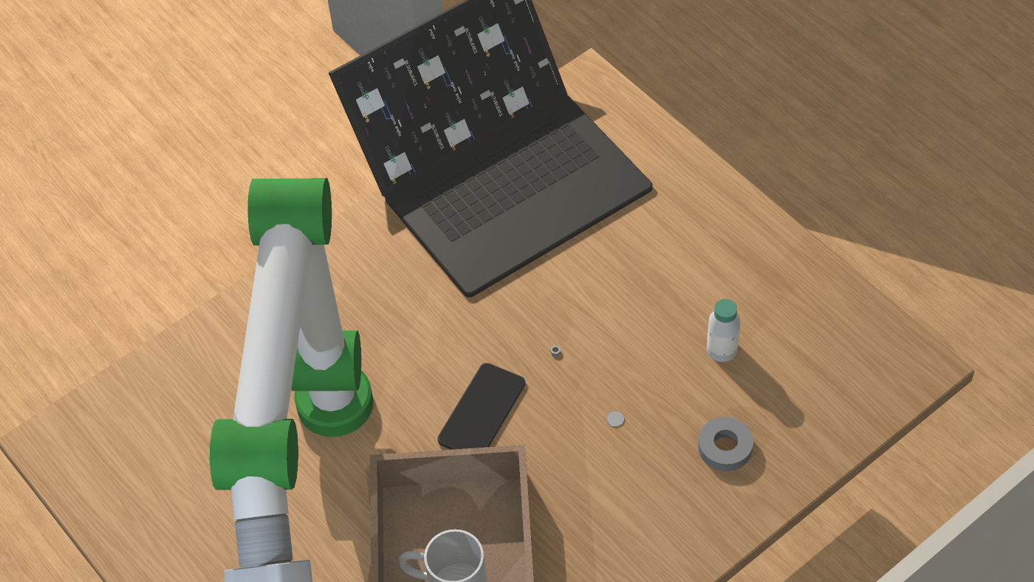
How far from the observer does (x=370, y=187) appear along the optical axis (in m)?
3.666

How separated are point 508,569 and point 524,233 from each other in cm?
52.8

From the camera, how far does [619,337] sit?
2.527 m

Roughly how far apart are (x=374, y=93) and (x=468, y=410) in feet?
1.622

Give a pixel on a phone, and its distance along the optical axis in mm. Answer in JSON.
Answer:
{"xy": [481, 408], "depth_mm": 2460}

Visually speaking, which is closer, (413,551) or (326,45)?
(413,551)

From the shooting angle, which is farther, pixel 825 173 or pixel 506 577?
pixel 825 173

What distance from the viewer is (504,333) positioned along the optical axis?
8.328 feet

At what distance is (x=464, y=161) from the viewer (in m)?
2.700

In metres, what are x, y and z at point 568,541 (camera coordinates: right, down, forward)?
(0.066, 0.323, 2.351)

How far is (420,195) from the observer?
2.667 m

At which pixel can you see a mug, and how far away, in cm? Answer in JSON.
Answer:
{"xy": [449, 558], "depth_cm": 231.7}

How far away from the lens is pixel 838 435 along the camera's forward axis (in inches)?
95.44

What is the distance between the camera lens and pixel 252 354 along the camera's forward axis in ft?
6.739

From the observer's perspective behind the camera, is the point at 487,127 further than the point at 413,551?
Yes

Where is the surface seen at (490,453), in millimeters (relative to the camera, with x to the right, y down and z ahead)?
(-35, 208, 2344)

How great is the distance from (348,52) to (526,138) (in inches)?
49.10

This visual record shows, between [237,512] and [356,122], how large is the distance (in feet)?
2.548

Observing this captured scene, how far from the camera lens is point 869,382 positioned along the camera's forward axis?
2.469 meters
